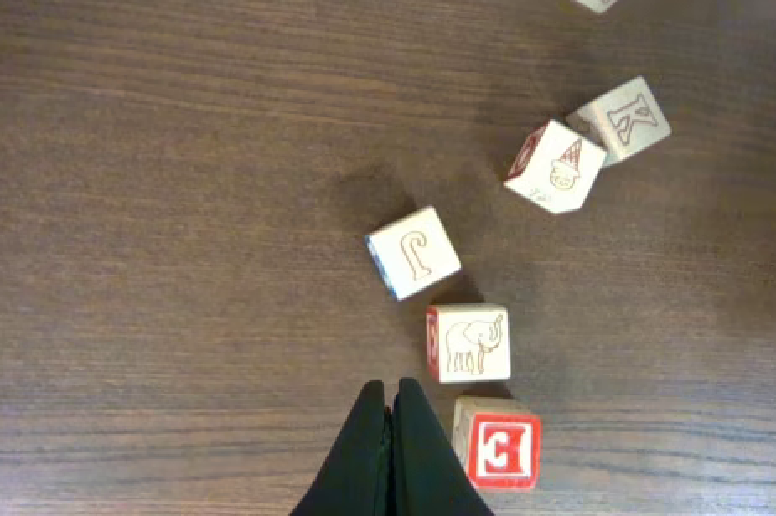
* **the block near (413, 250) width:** 31 millimeters
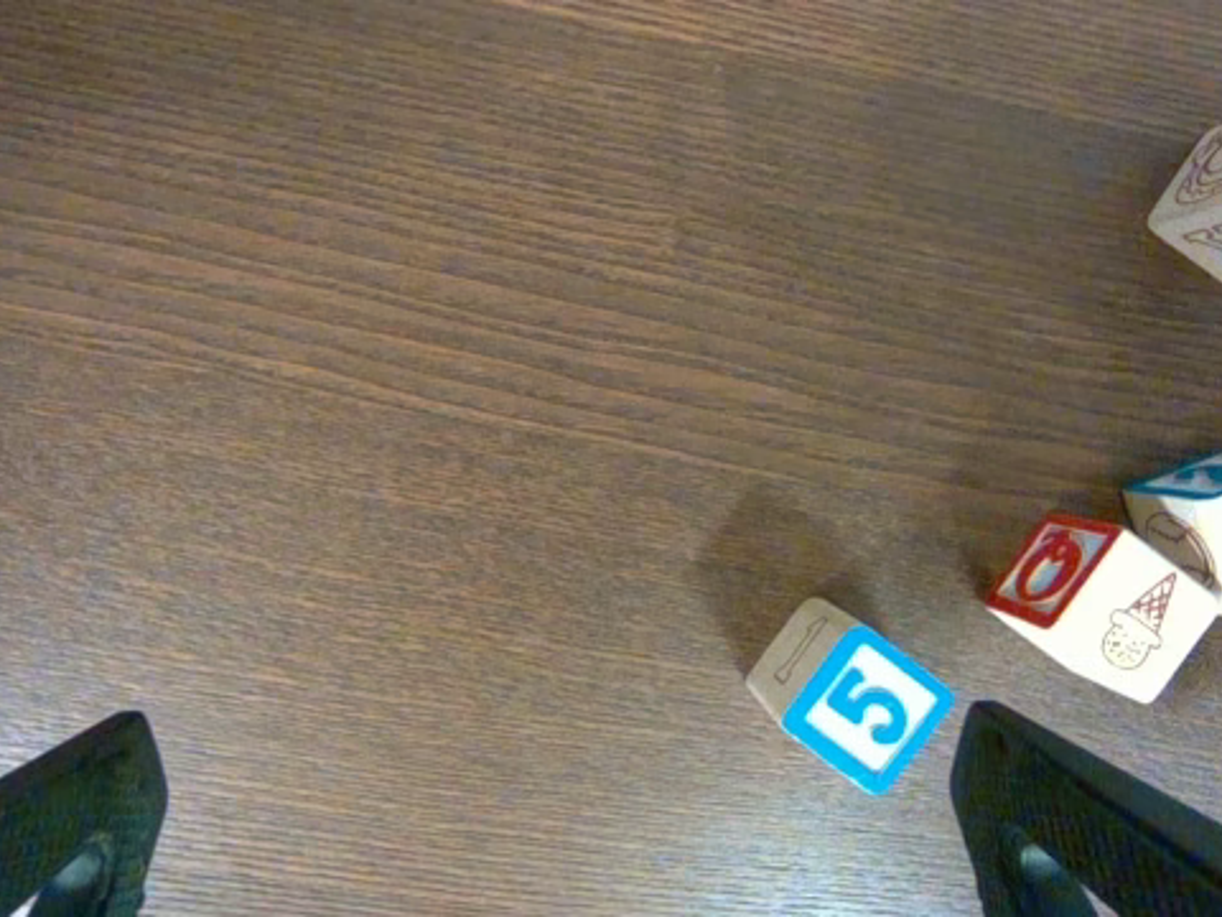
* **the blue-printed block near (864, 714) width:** 29 millimeters
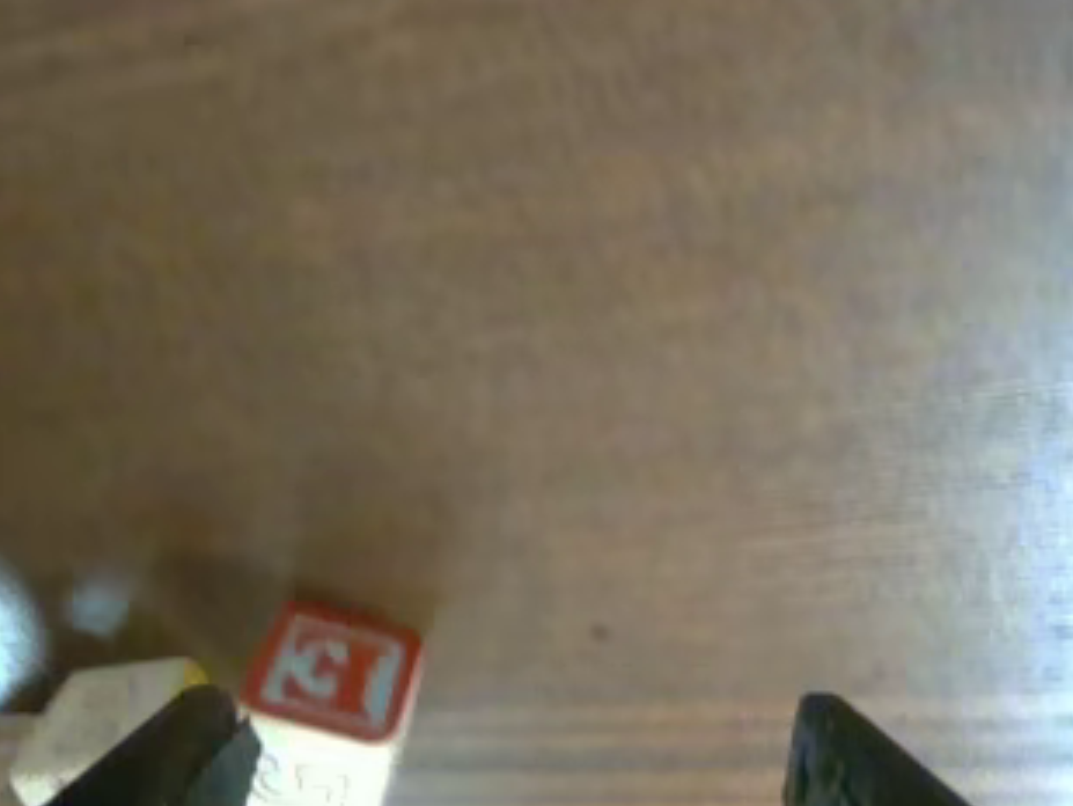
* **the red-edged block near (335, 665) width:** 30 millimeters
